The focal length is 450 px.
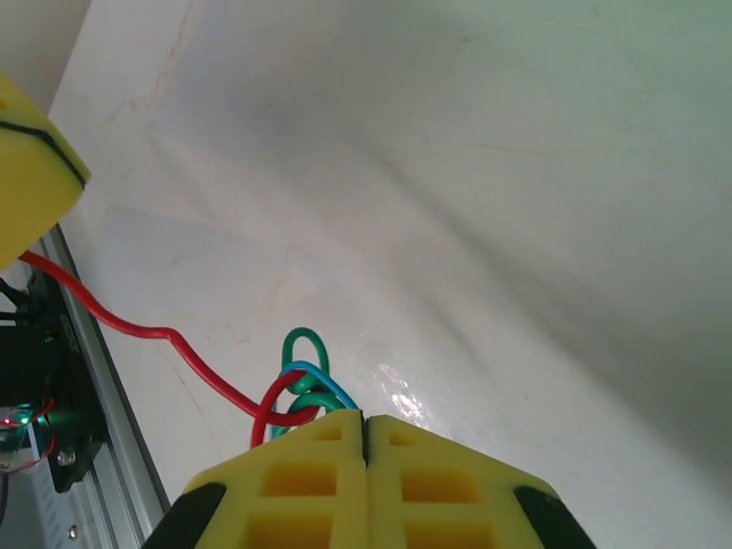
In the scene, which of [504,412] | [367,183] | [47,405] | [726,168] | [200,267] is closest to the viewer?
[726,168]

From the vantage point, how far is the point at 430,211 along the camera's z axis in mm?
175

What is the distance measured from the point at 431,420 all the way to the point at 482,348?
0.03 meters

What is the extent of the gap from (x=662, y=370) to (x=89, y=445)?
0.34m

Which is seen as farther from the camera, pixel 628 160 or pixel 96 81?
pixel 96 81

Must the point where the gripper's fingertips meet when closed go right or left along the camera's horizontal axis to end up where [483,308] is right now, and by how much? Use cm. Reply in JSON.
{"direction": "right", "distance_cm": 4.0}

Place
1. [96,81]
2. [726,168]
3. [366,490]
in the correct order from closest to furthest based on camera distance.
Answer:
[366,490], [726,168], [96,81]

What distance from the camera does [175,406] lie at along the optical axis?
263 mm

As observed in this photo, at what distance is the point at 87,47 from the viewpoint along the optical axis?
1.411ft

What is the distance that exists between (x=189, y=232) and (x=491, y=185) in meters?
0.19

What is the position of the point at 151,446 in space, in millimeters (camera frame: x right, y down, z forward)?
(-130, 106, 273)

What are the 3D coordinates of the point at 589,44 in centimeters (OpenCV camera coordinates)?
(7.4, -7.6, 14.6)

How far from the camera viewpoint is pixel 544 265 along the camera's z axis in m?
0.15

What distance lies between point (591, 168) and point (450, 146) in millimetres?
53

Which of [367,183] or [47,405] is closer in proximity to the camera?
[367,183]

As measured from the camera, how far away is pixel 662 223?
0.13 metres

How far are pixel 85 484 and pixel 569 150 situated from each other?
0.37 metres

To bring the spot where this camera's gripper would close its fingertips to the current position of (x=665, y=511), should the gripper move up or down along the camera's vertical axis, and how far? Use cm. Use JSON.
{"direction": "down", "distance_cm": 3.0}

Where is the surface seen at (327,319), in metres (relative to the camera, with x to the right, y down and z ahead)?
(-0.016, 0.020, 0.200)

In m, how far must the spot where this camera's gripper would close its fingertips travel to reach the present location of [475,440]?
0.07

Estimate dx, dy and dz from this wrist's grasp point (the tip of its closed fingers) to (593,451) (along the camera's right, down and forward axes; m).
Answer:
(0.066, 0.018, 0.037)

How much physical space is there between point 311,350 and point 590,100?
14.6 centimetres

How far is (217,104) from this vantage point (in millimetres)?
277

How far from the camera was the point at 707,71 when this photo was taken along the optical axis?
126 mm

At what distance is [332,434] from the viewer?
0.266ft

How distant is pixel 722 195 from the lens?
0.394 ft

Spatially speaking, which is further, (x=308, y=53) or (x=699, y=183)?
(x=308, y=53)
